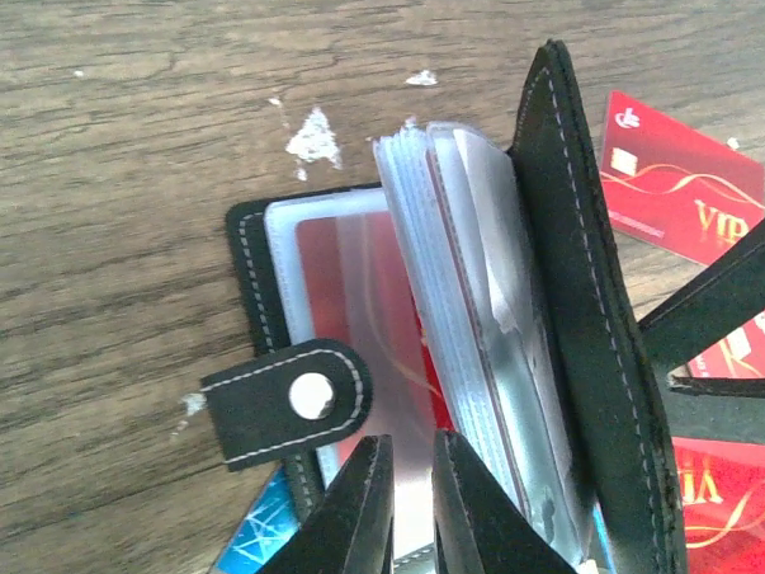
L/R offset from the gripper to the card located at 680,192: right: 104 mm
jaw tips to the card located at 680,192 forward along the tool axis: 118 mm
